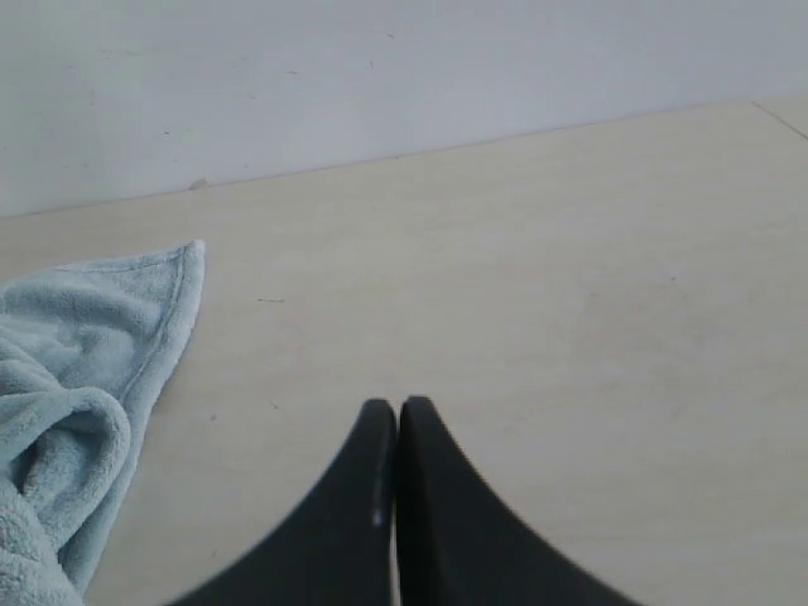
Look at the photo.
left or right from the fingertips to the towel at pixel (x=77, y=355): left
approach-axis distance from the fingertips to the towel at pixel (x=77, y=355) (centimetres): 30.4
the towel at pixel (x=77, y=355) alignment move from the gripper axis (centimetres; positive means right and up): (-23.0, -14.3)
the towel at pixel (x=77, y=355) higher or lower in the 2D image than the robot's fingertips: higher
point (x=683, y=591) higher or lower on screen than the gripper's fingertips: lower
